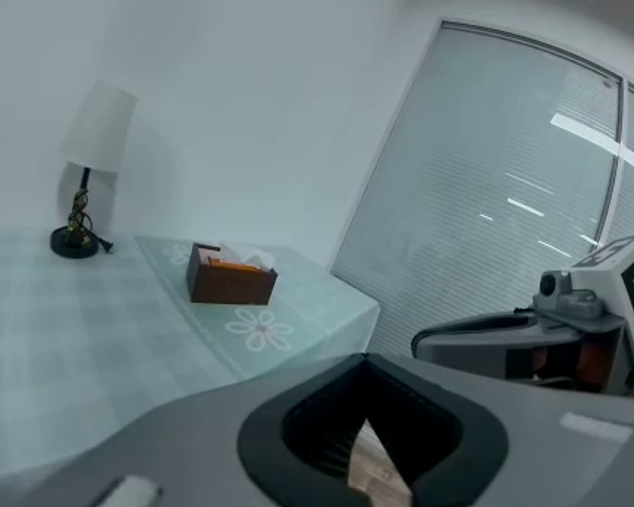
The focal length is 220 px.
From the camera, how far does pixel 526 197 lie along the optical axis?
0.655 metres

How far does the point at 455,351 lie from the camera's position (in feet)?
0.375

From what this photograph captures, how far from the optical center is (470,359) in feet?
0.356

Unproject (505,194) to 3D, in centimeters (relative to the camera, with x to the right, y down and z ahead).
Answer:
(78.6, -25.8, 70.5)

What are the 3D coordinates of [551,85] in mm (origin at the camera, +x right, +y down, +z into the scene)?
(1085, -858, 536)

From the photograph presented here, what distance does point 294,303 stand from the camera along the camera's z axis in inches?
27.10

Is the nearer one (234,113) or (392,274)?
(234,113)

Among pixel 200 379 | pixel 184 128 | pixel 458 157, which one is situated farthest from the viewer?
pixel 458 157

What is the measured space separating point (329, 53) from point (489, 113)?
817mm

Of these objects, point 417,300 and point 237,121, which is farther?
point 417,300

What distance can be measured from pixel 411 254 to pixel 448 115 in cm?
71.8

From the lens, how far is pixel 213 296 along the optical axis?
517mm

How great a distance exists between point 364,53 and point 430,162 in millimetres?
776

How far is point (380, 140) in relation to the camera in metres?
1.003

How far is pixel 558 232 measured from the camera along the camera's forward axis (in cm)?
57.7

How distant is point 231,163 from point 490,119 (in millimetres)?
1149

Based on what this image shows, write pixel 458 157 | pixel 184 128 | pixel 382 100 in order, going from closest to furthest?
1. pixel 184 128
2. pixel 458 157
3. pixel 382 100

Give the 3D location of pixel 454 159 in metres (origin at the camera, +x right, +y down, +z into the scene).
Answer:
(0.603, -0.437, 0.826)

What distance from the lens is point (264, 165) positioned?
926 millimetres

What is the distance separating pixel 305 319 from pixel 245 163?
636 millimetres

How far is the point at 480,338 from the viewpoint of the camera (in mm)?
106

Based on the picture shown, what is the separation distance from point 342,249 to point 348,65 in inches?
38.66

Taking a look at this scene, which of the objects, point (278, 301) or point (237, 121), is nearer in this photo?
point (278, 301)
